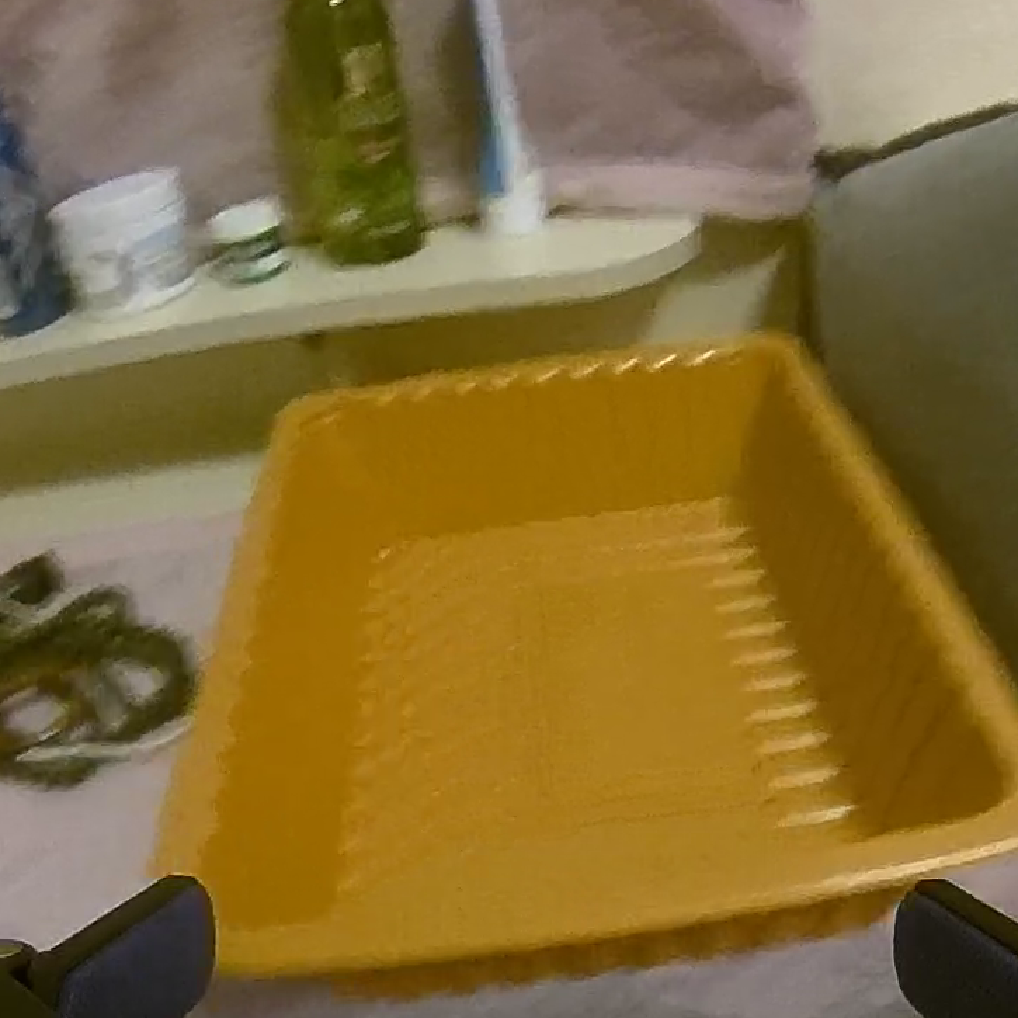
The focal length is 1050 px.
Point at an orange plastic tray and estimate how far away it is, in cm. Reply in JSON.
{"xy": [591, 662], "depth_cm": 38.0}
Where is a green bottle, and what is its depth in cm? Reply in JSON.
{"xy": [348, 149], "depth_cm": 41.1}
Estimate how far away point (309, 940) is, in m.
0.23
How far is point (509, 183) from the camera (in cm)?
43.6
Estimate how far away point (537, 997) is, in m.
0.29
